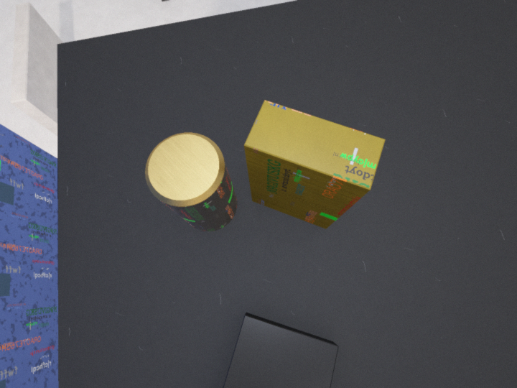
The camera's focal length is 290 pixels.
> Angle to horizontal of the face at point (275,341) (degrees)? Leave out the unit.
0
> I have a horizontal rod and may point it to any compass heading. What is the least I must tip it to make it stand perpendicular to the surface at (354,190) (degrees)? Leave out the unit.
0
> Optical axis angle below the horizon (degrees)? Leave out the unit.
73
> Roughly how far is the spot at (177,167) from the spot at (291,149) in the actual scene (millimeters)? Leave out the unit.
94
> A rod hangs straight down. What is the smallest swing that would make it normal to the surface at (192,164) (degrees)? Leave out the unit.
0
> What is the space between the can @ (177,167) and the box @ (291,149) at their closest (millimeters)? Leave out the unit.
18
